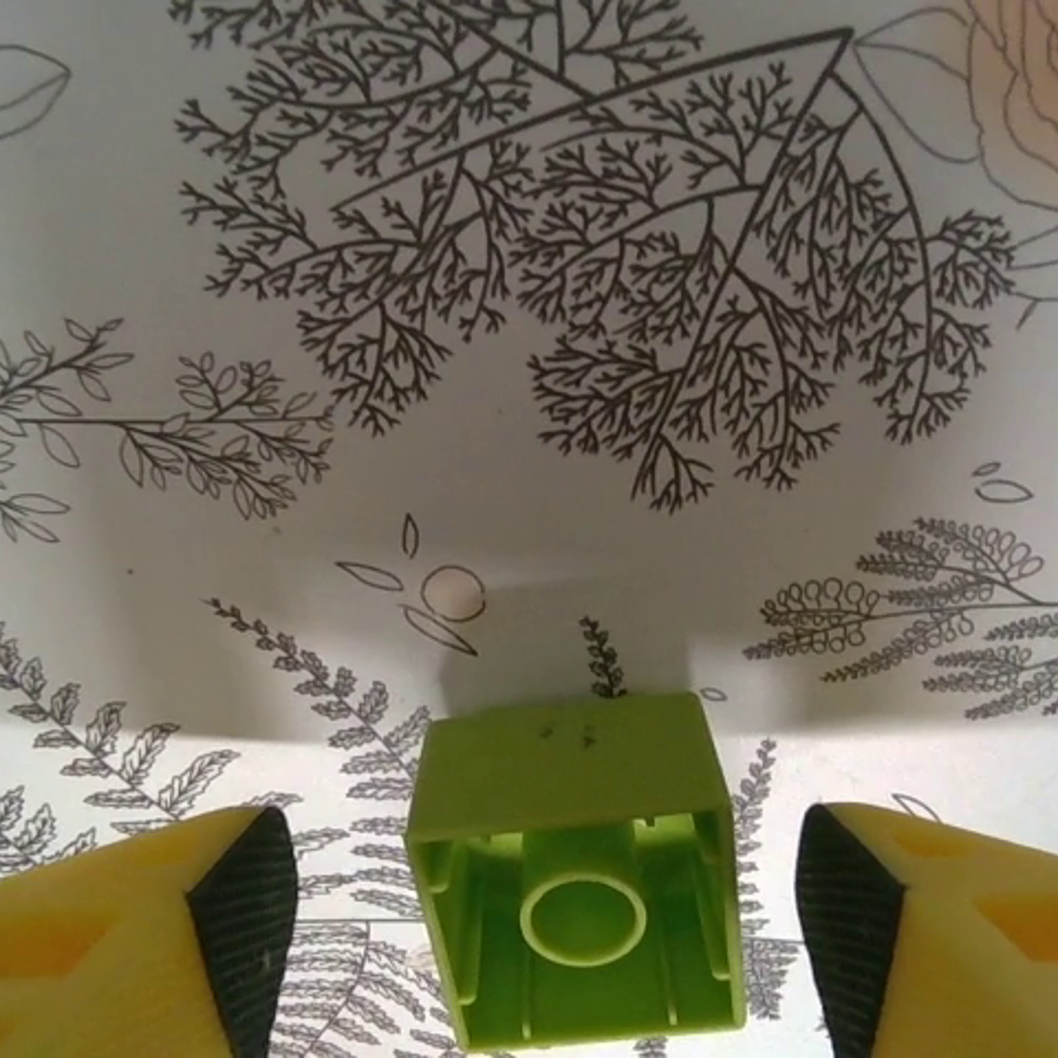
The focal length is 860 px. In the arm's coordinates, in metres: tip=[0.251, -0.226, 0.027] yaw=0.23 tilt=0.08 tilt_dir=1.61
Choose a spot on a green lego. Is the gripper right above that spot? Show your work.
Green lego: pixel (574, 871)
Where the gripper would land: (546, 844)
Offset right in the picture ≈ 0.003 m
Offset up in the picture ≈ 0.002 m
Picture right, in the arm's axes = (cos(yaw), sin(yaw)) = (cos(0.23), sin(0.23)) = (0.974, 0.228)
Picture up, in the arm's axes = (-sin(yaw), cos(yaw)) = (-0.228, 0.974)
Move = offset right × picture right + offset up × picture up = 0.003 × (0.974, 0.228) + 0.002 × (-0.228, 0.974) = (0.002, 0.003) m
Goal = tip + move = (0.251, -0.226) + (0.002, 0.003) = (0.253, -0.223) m
Distance to move = √(0.002² + 0.003²) = 0.004 m
Lined up (within 0.02 m)? 0.004 < 0.02, so yes
